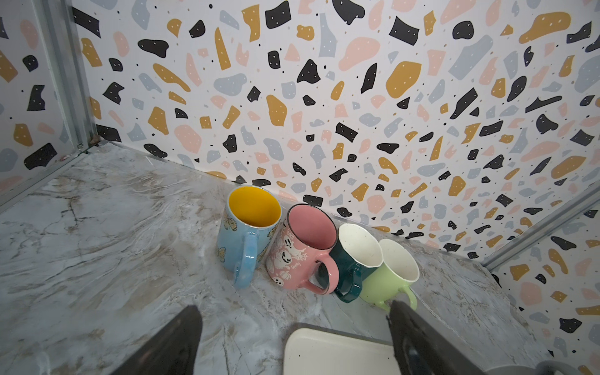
(1) If you had to nudge the handle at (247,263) out of the gripper's reach, which direction, right or left, in the camera frame would you nudge it?
Solution: Left.
(2) If a vertical line is drawn on the image halfway between the light green mug at (394,276) and the handle, is the light green mug at (394,276) to its left or right?
Solution: Right.
